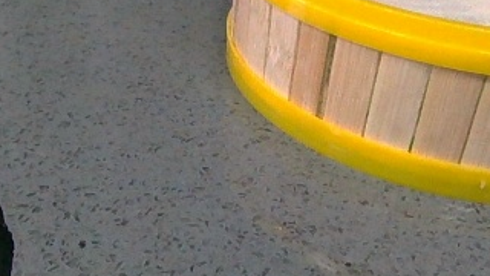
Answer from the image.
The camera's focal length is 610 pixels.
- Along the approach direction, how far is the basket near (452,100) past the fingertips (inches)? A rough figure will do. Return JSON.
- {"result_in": 4}
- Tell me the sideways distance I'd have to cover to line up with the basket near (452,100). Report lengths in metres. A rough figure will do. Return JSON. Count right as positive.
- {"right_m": 0.08}
